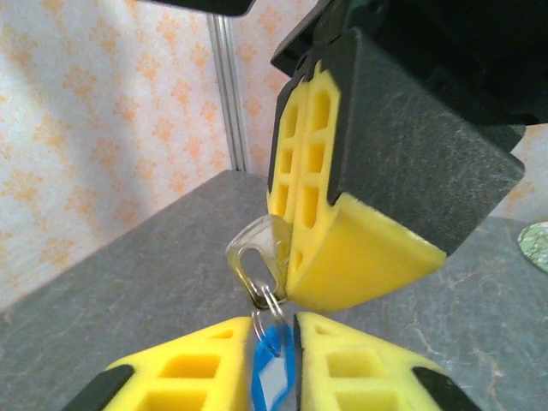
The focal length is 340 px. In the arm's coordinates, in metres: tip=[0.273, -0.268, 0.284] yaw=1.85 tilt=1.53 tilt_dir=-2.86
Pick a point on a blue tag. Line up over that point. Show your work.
Blue tag: pixel (280, 367)
Where the gripper would land: (274, 330)
Gap right in the picture ≈ 0.000 m
Gap up in the picture ≈ 0.000 m
Picture right, in the arm's axes = (cos(yaw), sin(yaw)) = (cos(1.85), sin(1.85)) = (-0.276, 0.961)
Picture up, in the arm's axes = (-sin(yaw), cos(yaw)) = (-0.961, -0.276)
Move = gap right × picture right + gap up × picture up = 0.000 × (-0.276, 0.961) + 0.000 × (-0.961, -0.276) = (0.000, 0.000) m
Goal = tip + move = (0.273, -0.268) + (0.000, 0.000) = (0.273, -0.268) m
Length of the move = √(0.000² + 0.000²) = 0.000 m
Lined up before the move (within 0.02 m)? 0.000 < 0.02, so yes
